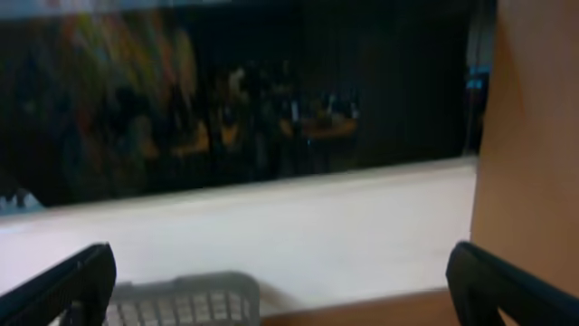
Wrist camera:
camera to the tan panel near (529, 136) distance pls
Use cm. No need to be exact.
60 centimeters.
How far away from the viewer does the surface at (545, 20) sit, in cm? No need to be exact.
54 centimeters.
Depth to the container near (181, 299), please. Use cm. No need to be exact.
61 centimeters.
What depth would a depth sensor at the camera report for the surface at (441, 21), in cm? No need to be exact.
69 centimeters.
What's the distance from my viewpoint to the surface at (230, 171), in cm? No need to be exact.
77 centimeters.
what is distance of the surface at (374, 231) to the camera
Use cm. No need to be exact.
79 centimeters.
